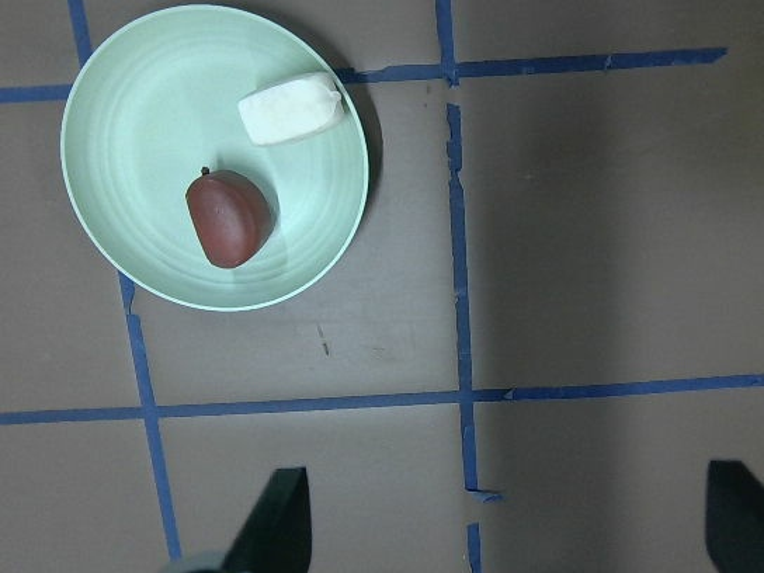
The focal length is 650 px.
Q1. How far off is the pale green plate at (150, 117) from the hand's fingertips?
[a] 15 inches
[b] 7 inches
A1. [a] 15 inches

